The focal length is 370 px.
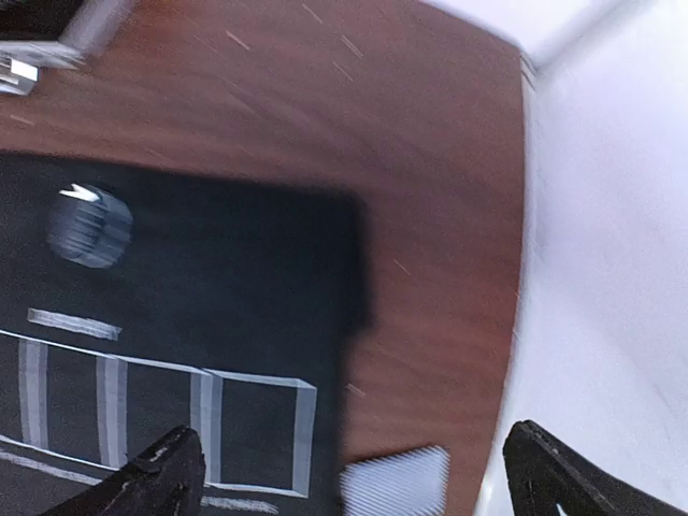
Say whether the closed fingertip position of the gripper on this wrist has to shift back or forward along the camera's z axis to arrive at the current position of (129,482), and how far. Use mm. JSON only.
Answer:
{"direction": "back", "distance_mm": 32}

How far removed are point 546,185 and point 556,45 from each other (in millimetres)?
211

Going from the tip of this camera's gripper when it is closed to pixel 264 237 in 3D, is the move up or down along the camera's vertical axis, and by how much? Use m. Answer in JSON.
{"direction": "up", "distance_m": 0.068}

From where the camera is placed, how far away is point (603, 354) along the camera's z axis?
0.843 ft

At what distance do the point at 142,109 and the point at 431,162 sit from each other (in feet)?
0.819

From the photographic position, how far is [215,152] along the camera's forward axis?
259mm

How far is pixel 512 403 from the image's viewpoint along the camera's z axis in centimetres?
31.2

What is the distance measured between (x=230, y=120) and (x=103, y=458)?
28.5cm

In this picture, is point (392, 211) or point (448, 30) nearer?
point (392, 211)

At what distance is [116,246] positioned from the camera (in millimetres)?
229

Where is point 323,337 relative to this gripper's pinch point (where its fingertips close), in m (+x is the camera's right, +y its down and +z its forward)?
(-0.021, 0.005, 0.173)

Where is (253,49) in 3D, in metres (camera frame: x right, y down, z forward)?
(-0.084, -0.179, 0.277)

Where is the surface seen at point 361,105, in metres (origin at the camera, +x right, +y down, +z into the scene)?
(0.011, -0.129, 0.298)

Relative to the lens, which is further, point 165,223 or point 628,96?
point 628,96

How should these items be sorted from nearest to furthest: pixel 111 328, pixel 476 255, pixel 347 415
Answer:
1. pixel 111 328
2. pixel 347 415
3. pixel 476 255

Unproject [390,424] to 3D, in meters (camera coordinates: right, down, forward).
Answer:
(0.033, 0.136, 0.272)

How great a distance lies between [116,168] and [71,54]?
138mm

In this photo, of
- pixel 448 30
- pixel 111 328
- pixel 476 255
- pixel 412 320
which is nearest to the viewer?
pixel 111 328

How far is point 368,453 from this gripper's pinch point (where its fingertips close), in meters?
0.202

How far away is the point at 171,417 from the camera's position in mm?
226

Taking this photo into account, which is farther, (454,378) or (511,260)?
(511,260)

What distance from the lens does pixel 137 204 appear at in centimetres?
23.7

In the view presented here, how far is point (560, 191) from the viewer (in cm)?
35.7

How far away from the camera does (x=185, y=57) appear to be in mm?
260

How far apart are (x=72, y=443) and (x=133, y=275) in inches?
5.80

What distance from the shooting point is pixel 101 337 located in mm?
219

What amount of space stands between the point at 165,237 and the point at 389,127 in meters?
0.204
